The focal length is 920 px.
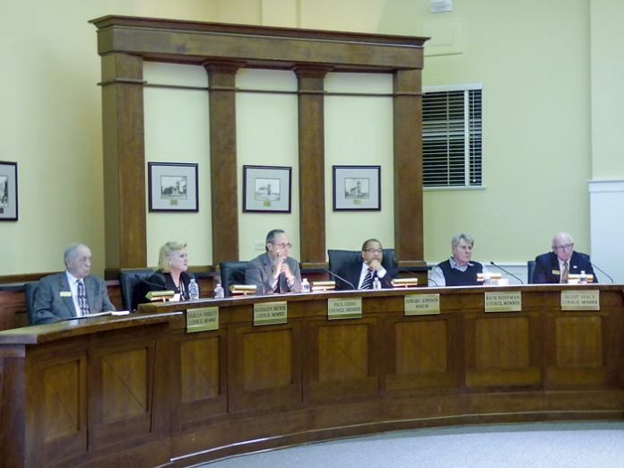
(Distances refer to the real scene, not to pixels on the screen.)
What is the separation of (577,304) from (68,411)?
3.52m

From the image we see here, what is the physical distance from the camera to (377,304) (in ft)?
19.3

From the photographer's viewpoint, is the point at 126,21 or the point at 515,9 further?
the point at 515,9

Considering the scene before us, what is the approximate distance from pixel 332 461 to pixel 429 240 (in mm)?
4704

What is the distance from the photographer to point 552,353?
611 cm

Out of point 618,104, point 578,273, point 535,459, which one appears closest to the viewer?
point 535,459

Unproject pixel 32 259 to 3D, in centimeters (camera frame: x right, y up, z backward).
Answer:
(-224, -21, -740)

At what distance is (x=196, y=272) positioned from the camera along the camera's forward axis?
7.89 metres

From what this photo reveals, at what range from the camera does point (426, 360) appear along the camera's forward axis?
5980mm

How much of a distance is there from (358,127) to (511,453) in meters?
3.98

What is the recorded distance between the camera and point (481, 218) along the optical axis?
30.7ft

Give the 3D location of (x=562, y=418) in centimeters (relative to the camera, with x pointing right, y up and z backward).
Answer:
(165, -121, -607)

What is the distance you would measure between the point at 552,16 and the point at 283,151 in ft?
10.0

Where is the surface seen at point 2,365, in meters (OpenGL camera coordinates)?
(-1.27, -0.54, -3.77)

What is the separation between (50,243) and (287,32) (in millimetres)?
2706

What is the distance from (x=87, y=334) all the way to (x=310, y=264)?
4153 millimetres

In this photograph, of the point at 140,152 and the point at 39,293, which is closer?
the point at 39,293

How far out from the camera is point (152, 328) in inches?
187

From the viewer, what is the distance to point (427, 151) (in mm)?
9547

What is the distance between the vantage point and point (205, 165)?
26.3 ft

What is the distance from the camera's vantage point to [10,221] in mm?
7145

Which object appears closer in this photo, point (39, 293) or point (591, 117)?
point (39, 293)

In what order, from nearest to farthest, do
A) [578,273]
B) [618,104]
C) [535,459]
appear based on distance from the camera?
[535,459] < [578,273] < [618,104]
